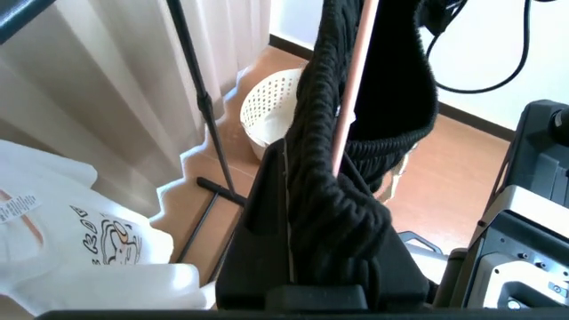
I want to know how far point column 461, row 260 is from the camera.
approx. 54 cm

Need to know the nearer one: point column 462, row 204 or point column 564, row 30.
point column 564, row 30

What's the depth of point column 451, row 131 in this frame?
approx. 160 cm

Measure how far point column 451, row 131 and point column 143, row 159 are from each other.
approx. 157 cm

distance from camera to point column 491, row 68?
approx. 131 cm

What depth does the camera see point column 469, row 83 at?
approx. 142 cm

